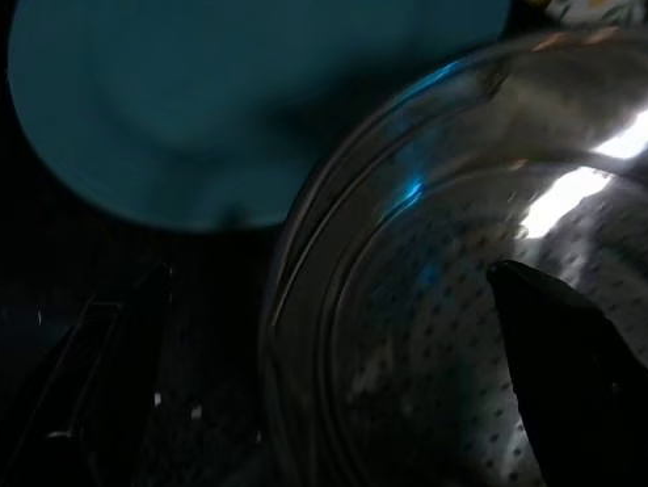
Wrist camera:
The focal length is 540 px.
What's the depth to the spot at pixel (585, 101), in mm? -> 170 millimetres, roughly.
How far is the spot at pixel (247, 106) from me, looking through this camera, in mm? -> Looks like 224 millimetres.
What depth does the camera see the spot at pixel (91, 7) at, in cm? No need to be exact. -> About 25 centimetres from the camera.
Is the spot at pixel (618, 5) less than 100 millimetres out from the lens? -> nope
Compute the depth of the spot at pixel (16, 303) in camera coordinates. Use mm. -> 218 millimetres, roughly.
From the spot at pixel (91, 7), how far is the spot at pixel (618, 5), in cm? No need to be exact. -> Just about 24 centimetres.
